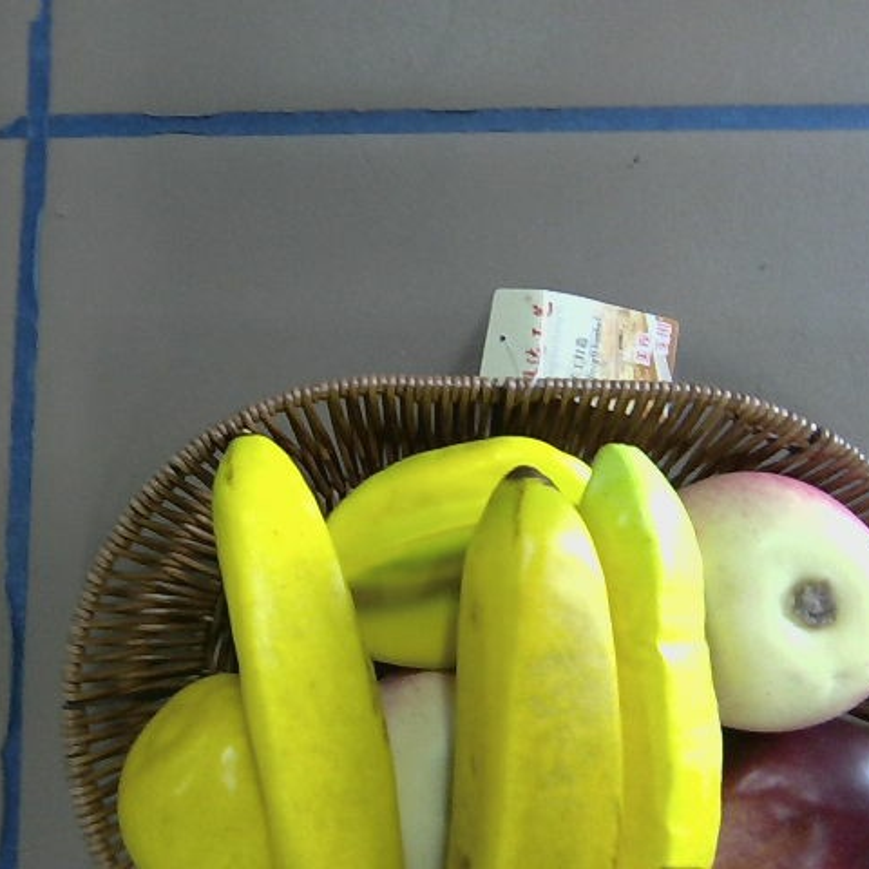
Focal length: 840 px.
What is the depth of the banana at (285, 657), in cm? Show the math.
Actual size ≈ 3.5 cm
Endpoints: (239, 667), (362, 643)
Size in the image = sqrt((362 - 239)^2 + (667 - 643)^2) = 125 px
Distance from the camera = focal length * actual size / size in the image = 840 * 3.5 / 125 = 23.5 cm
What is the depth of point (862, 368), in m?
0.32
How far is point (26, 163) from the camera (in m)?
0.35
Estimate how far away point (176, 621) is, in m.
0.32
